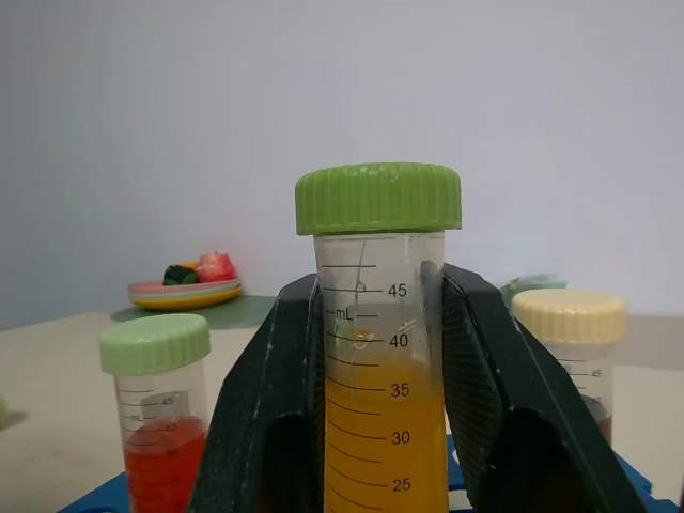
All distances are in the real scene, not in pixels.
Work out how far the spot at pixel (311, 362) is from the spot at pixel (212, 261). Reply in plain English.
distance from the spot at pixel (311, 362) to the spot at pixel (212, 261) is roughly 30.3 inches
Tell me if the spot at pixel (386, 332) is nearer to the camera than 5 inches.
Yes.
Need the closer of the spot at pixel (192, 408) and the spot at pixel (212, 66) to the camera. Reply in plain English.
From the camera's viewpoint, the closer of the spot at pixel (192, 408) and the spot at pixel (212, 66) is the spot at pixel (192, 408).
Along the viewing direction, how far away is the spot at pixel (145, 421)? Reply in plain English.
By my estimate, the spot at pixel (145, 421) is 5.4 inches from the camera.
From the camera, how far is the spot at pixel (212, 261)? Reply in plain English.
In this image, the depth of the spot at pixel (212, 261) is roughly 31.5 inches.
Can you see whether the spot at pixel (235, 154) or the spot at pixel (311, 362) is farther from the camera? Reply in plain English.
Of the spot at pixel (235, 154) and the spot at pixel (311, 362), the one with the larger depth is the spot at pixel (235, 154).
